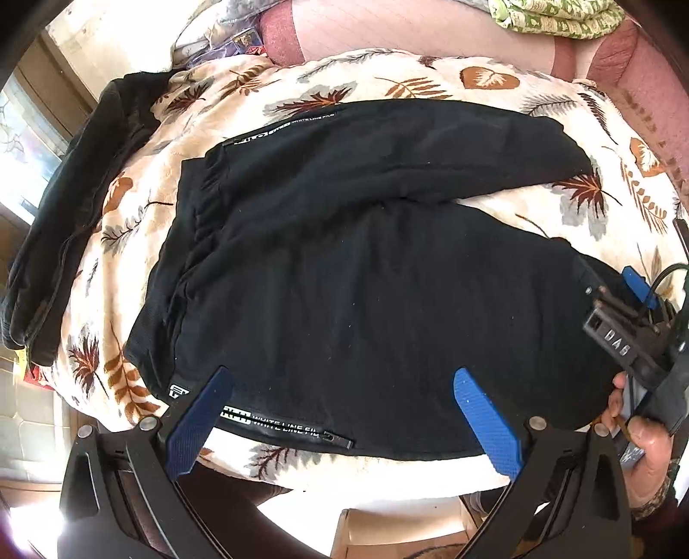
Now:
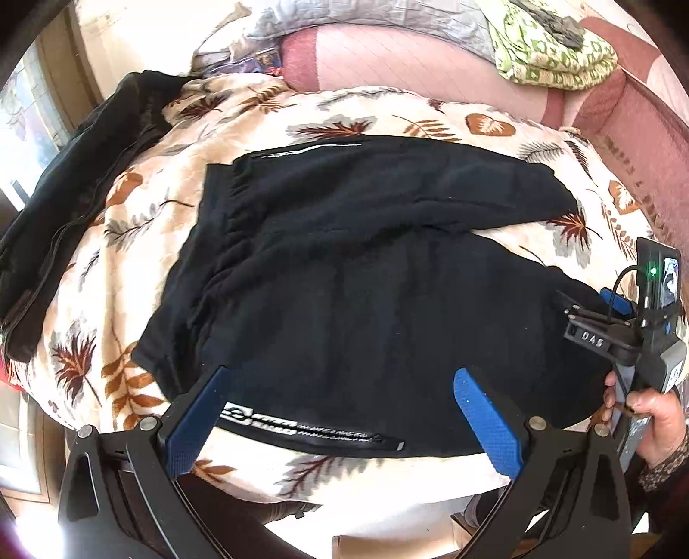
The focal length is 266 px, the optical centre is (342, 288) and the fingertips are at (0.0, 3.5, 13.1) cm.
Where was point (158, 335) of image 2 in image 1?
[142, 333]
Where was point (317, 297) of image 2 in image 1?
[274, 287]
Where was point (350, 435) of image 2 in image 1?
[300, 428]
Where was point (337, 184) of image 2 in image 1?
[306, 162]
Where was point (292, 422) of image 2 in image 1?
[247, 412]
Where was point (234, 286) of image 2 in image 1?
[200, 281]
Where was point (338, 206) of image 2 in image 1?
[304, 186]
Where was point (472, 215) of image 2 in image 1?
[454, 181]
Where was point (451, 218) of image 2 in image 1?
[427, 186]
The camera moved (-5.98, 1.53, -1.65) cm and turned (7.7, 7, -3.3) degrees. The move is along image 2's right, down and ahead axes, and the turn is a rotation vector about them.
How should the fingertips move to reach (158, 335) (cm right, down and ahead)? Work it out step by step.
Match in image 1: (142, 333)
Lens distortion: too large to triangulate
Estimated depth: about 18.0 cm
Right of the camera: about -15.4 cm
Down from the camera: about 3.9 cm
Offset = (right, down, depth) - fingertips = (-15.4, 3.9, 18.0) - (0.0, 3.5, 13.1) = (-15.4, 0.4, 4.9) cm
Between the fingers? no
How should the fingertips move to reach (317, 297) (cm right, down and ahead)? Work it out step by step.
Match in image 1: (274, 287)
Lens distortion: small
Without the rotation = (274, 287) rotated by (-7.7, -7, 3.3) degrees = (236, 319)
Disparity in x = 236 - 317 = -81 px
Pixels from centre = 236 - 342 = -106 px
Depth = (focal length * move right - pixels from centre * move ahead) / disparity = (266 * (-5.98) - (-106) * (-1.65)) / (-81) = (-1590.68 - 174.9) / (-81) = -1765.58 / (-81) = 21.8 cm
Right of the camera = (x - centre x) * depth / focal length = (317 - 342) * 21.8 / 266 = -2.0 cm
Down from the camera = (y - centre y) * depth / focal length = (297 - 288) * 21.8 / 266 = 0.7 cm
Offset = (right, down, depth) - fingertips = (-2.0, 0.7, 21.8) - (0.0, 3.5, 13.1) = (-2.0, -2.8, 8.7) cm
Between the fingers? no
